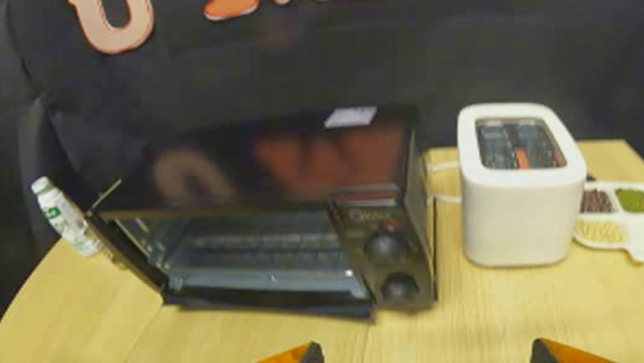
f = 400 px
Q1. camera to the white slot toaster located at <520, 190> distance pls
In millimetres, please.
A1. I'd say 327 millimetres.

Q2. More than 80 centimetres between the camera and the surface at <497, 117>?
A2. no

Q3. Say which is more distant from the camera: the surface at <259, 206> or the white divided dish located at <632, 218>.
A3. The white divided dish located at <632, 218> is further.

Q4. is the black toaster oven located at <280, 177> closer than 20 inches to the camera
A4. yes

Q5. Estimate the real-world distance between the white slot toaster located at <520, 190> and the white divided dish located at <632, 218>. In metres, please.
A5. Close to 0.206 metres.

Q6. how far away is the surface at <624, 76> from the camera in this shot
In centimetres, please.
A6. It's 56.3 centimetres away.

